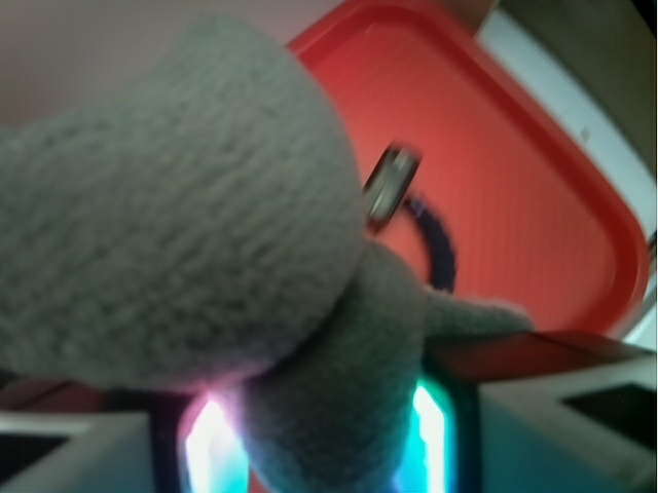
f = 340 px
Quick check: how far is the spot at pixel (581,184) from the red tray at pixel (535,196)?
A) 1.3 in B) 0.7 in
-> A)
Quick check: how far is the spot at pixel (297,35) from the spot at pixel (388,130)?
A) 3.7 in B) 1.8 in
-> A)
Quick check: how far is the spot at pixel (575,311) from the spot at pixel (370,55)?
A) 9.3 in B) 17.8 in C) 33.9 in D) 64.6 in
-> A)
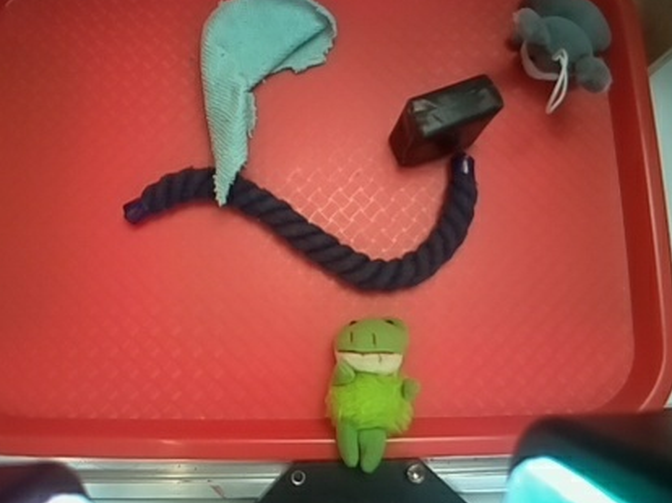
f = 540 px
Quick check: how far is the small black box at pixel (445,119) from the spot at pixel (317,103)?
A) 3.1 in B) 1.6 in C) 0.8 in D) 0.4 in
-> A)
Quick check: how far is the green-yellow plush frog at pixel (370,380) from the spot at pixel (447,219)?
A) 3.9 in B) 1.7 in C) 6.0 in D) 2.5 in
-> A)
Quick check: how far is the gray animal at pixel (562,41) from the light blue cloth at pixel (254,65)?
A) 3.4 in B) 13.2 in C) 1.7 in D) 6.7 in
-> D)
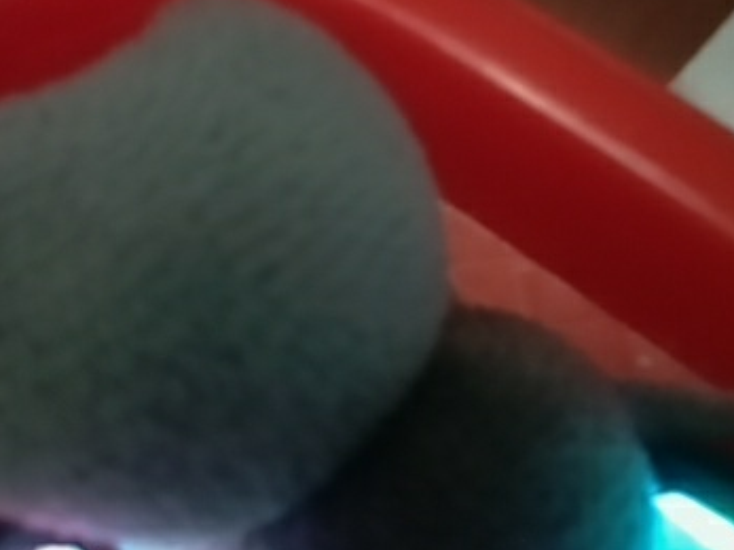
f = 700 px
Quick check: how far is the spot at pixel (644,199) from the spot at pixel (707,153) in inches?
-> 0.3 in
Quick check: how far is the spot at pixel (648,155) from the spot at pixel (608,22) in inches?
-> 0.7 in
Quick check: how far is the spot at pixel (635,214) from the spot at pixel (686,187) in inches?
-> 0.2 in
